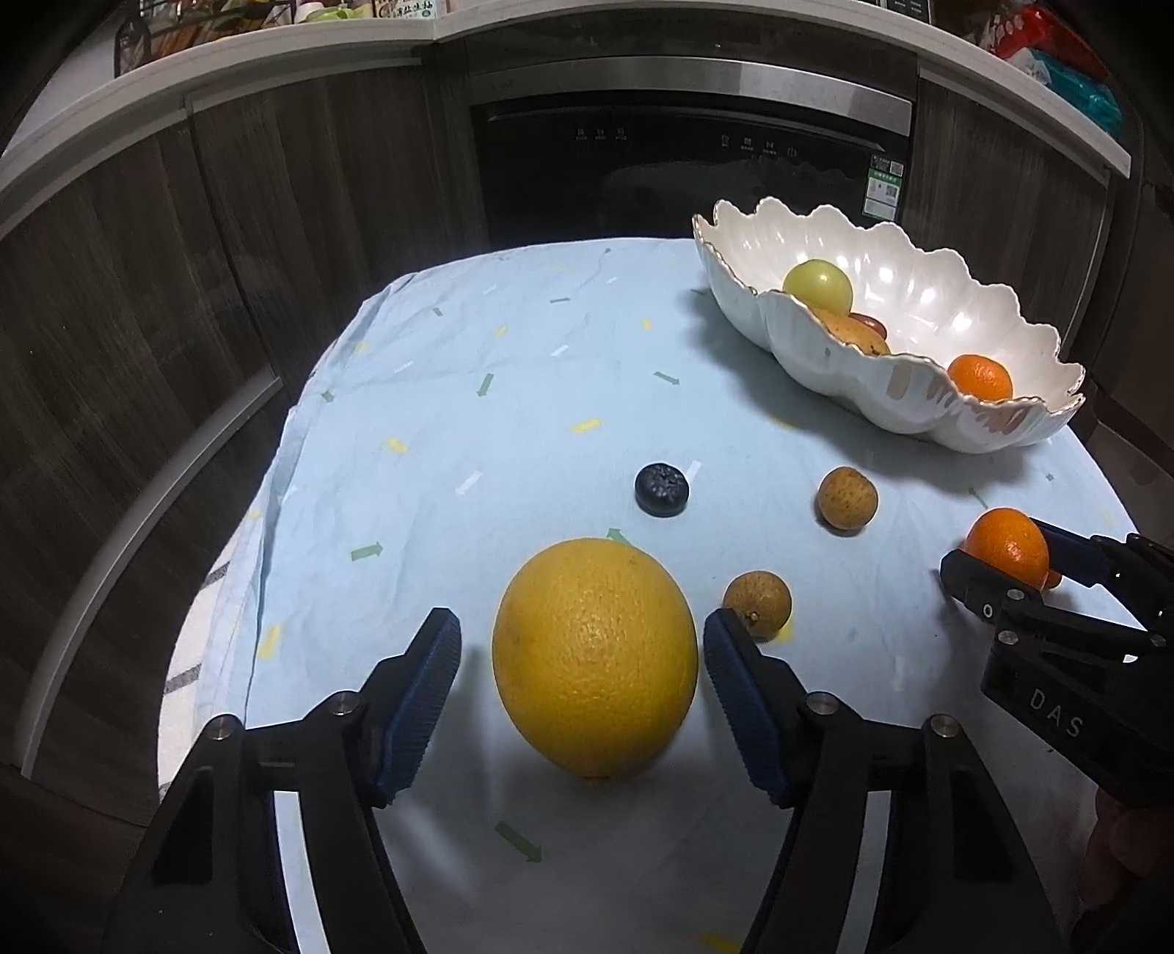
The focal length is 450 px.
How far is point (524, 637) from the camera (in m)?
0.096
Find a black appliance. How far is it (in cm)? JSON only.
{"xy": [690, 161], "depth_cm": 43.3}
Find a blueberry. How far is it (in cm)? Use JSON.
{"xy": [662, 490], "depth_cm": 17.1}
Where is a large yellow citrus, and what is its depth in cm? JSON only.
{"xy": [595, 656], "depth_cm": 9.0}
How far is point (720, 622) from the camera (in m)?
0.105
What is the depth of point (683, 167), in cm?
44.2
